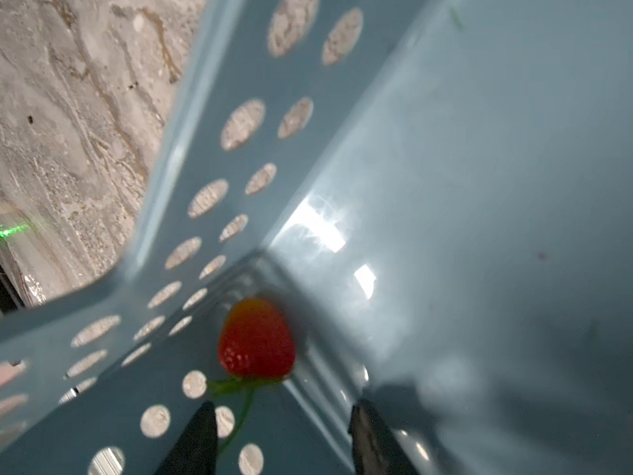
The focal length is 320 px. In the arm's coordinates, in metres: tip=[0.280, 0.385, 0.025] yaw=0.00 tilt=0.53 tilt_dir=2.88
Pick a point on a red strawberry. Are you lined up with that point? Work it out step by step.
Red strawberry: at (257, 341)
Going straight down, the gripper lands at: (316, 384)
Error right in the picture ≈ -0.013 m
Error up in the picture ≈ 0.021 m
Picture right, in the arm's axes = (cos(yaw), sin(yaw)) = (cos(0.00), sin(0.00)) = (1.000, 0.000)
Picture up, in the arm's axes = (-sin(yaw), cos(yaw)) = (0.000, 1.000)
Move = error right * picture right + error up * picture up = -0.013 * (1.000, 0.000) + 0.021 * (0.000, 1.000) = (-0.013, 0.021) m
New position = tip + move = (0.280, 0.385) + (-0.013, 0.021) = (0.267, 0.406) m
Length of the move = sqrt((-0.013)^2 + 0.021^2) = 0.025 m
Lined up (within 0.02 m)? 0.025 >= 0.02, so no
